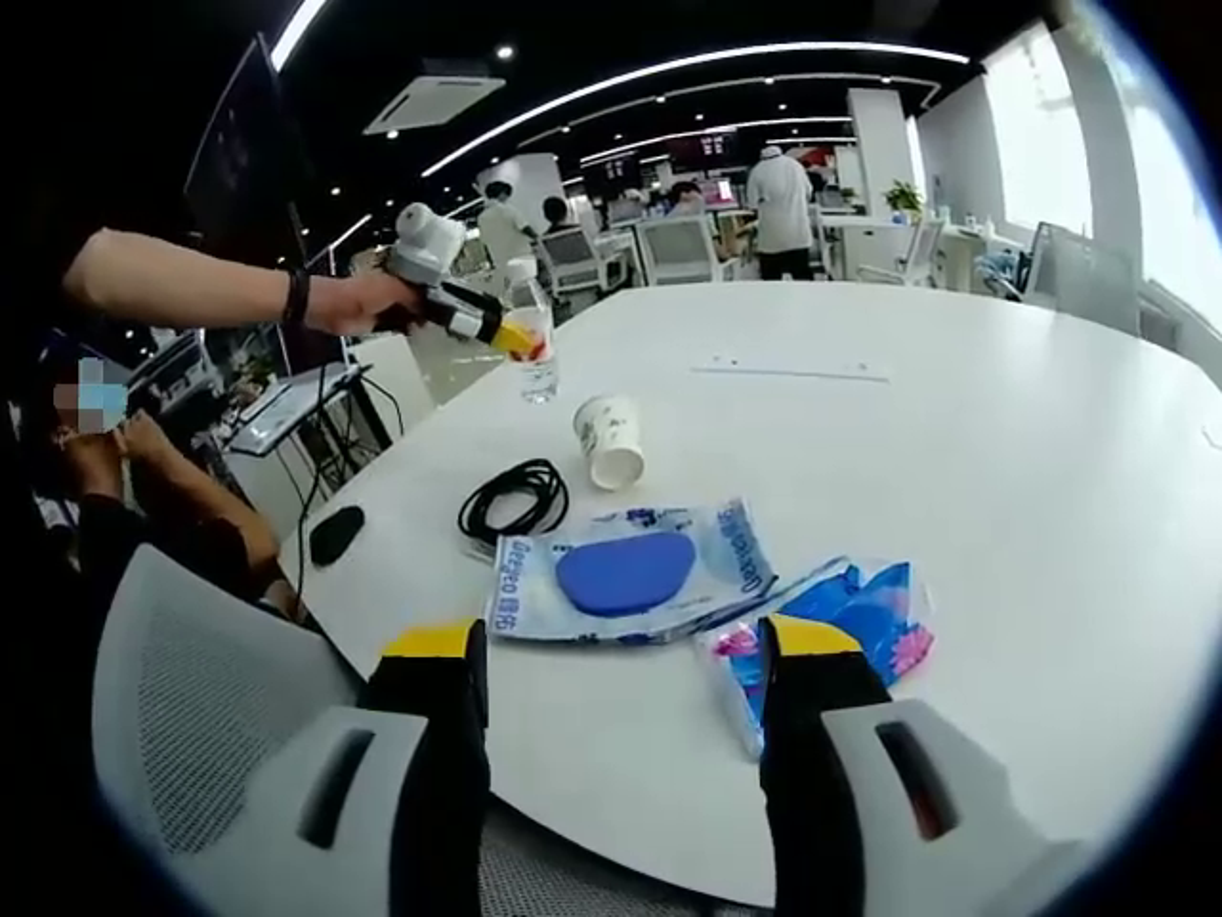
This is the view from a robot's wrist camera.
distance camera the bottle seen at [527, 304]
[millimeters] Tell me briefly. Maybe 404 mm.
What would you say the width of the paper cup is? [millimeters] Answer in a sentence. My estimate is 54 mm.
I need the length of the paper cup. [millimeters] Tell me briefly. Around 96 mm, longest side.
